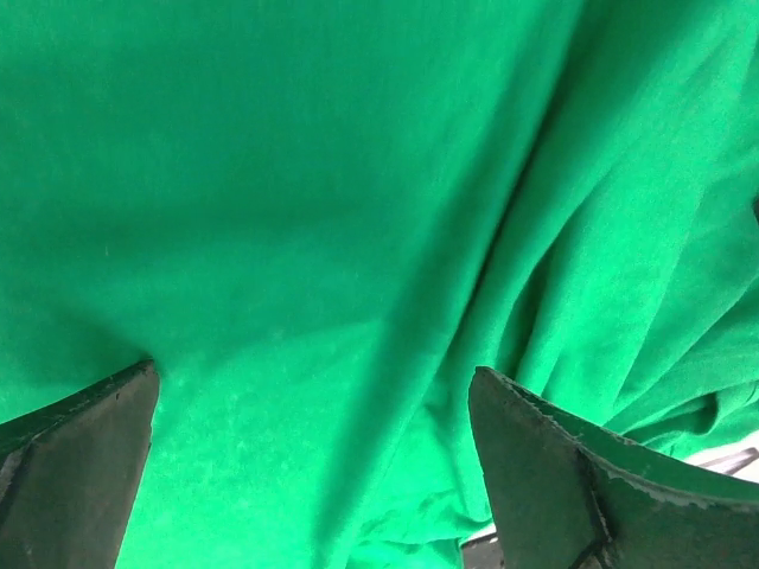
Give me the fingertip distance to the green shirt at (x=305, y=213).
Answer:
48 millimetres.
